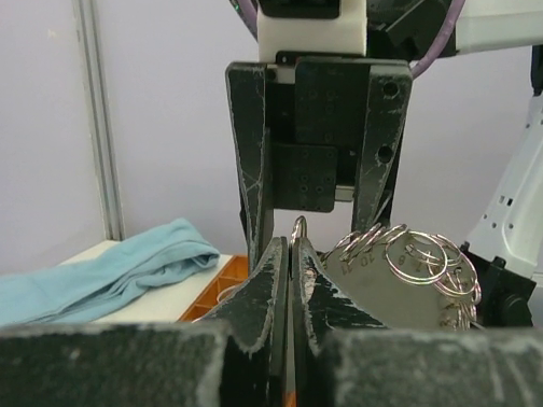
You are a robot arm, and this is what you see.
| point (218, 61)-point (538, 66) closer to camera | point (538, 66) |
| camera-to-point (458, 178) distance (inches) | 28.6 |
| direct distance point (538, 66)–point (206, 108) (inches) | 23.6 |
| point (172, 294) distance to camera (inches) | 28.0 |
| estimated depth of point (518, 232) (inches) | 16.2 |
